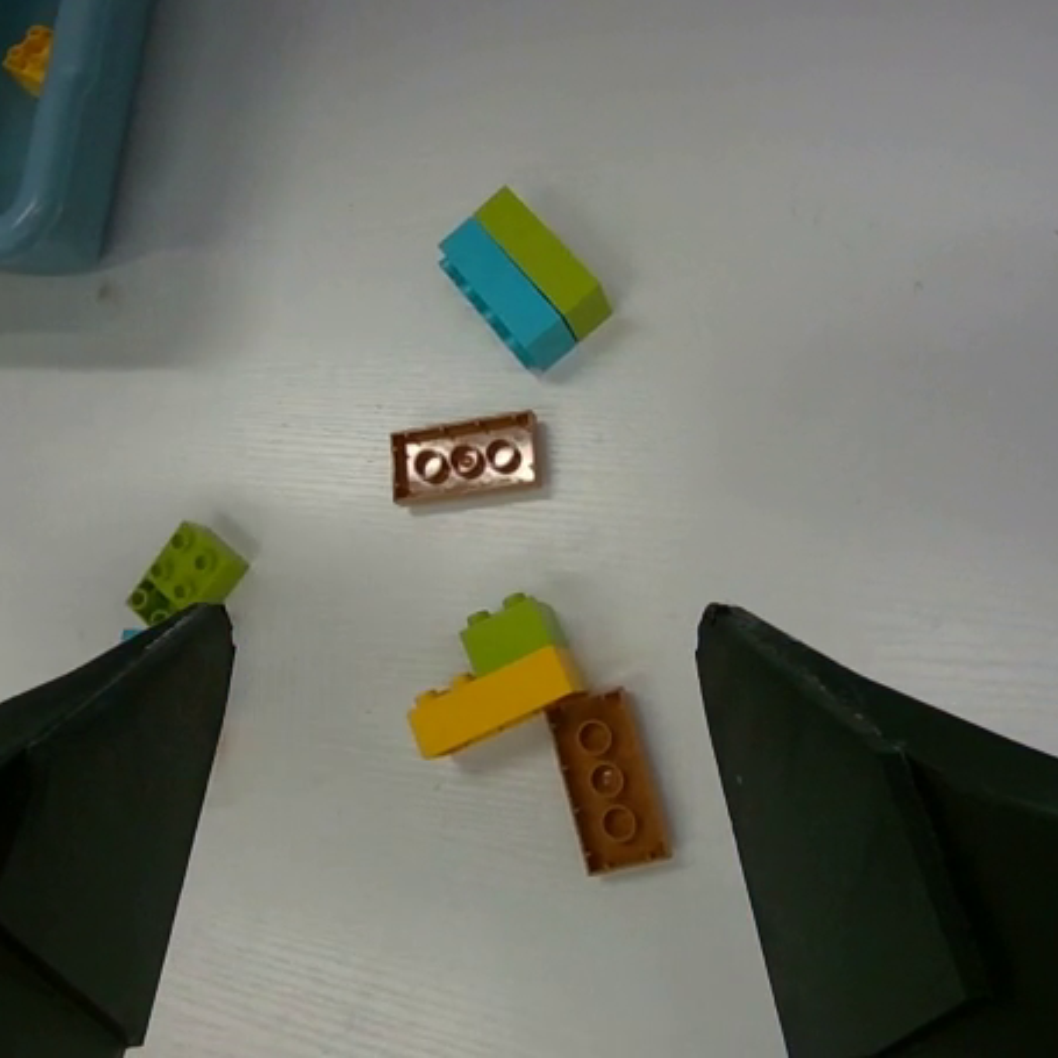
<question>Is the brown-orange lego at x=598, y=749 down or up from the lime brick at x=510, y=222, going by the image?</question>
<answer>down</answer>
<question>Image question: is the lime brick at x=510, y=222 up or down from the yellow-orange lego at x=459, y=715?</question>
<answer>up</answer>
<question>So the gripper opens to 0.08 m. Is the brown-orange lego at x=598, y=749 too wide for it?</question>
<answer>no</answer>
